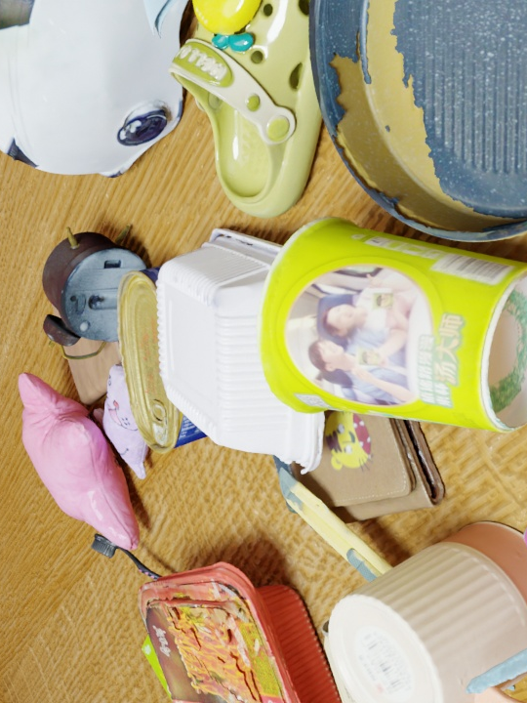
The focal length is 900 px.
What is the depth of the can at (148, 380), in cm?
70.8
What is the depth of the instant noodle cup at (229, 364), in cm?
58.9
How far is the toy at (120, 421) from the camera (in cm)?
79.4
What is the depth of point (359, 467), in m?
0.56
